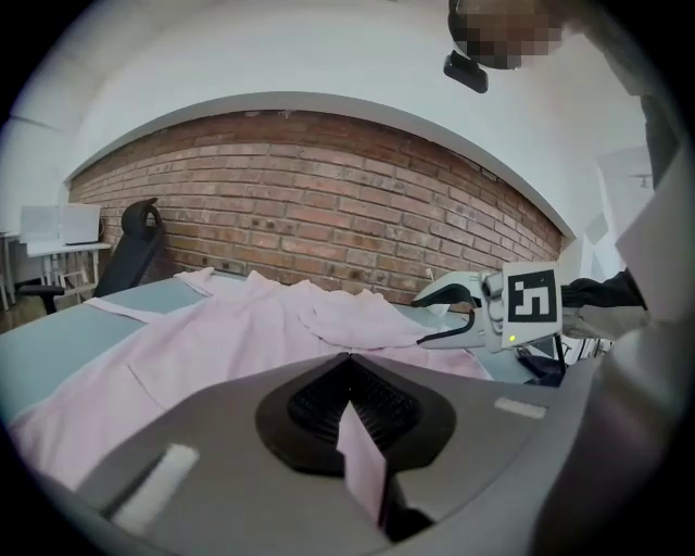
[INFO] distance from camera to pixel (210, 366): 0.142 metres
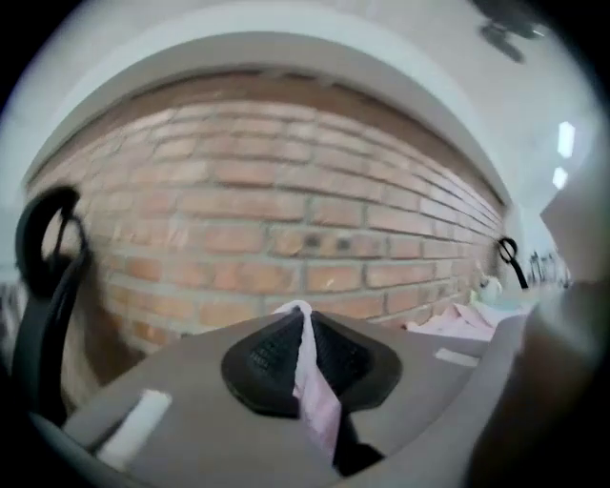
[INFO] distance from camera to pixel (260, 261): 0.231 metres
